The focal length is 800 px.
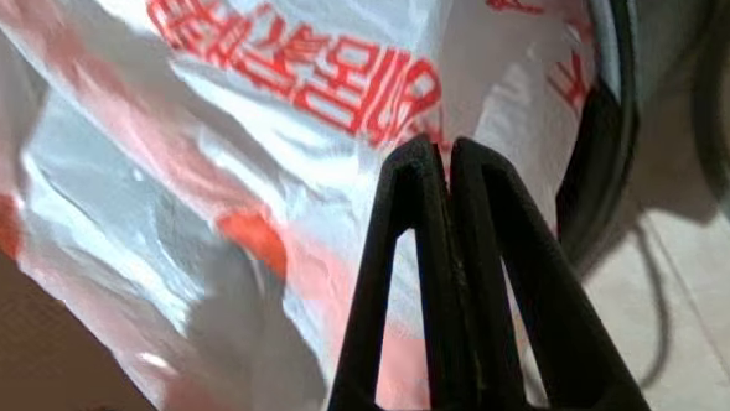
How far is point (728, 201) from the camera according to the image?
1.723 feet

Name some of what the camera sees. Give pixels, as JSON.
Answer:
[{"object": "new bag", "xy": [284, 56]}]

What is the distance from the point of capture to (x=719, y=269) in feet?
1.799

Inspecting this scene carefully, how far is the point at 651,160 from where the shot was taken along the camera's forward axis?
54.7 centimetres

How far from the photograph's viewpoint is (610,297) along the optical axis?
2.001 feet

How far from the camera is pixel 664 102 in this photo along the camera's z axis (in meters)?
0.525

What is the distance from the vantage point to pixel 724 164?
1.696 feet
